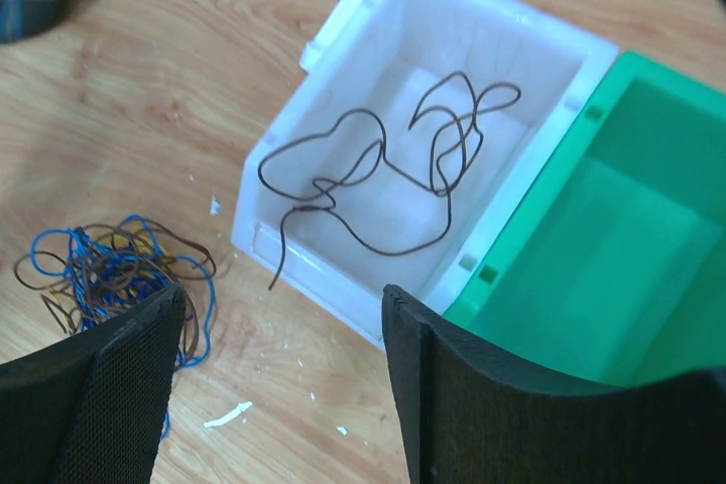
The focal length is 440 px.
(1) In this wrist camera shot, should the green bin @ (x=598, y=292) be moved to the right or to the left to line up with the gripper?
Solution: left
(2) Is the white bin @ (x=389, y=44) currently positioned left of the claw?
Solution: no
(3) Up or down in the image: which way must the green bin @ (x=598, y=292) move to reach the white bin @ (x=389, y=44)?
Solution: up
